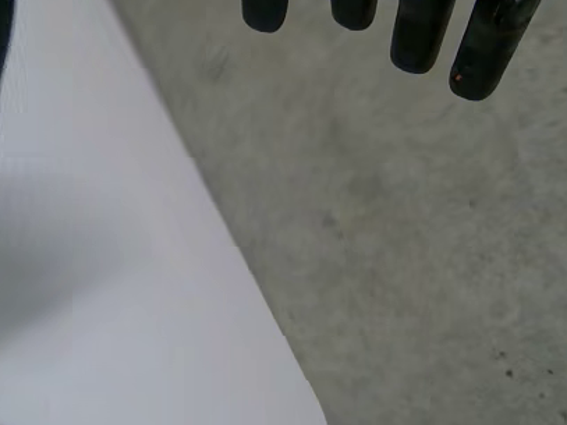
**Question:** Give me the range from the camera to the point at column 335, row 166. In mm, please.
**Answer:** Roughly 587 mm

**Question:** What is the distance between the camera and the point at column 283, row 123, in mm?
**Answer:** Roughly 586 mm

**Question:** How far are the point at column 283, row 123 and the point at column 335, row 166 from each other, in mm?
**Answer:** Roughly 71 mm

**Question:** Checking: how far is the point at column 418, row 336 from my camera right now, in mm?
**Answer:** Roughly 611 mm

